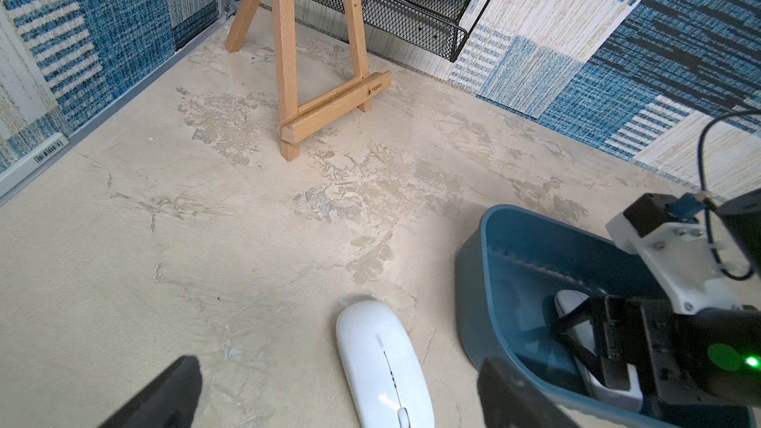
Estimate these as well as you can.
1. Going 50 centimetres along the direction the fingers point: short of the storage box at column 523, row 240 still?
no
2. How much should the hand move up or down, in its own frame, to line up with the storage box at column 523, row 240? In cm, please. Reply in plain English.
The gripper should go 9.3 centimetres down.
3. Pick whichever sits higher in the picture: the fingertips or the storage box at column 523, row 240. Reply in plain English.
The storage box at column 523, row 240 is higher in the picture.
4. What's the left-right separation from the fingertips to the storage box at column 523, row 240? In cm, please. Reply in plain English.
It comes to 20.1 centimetres right.
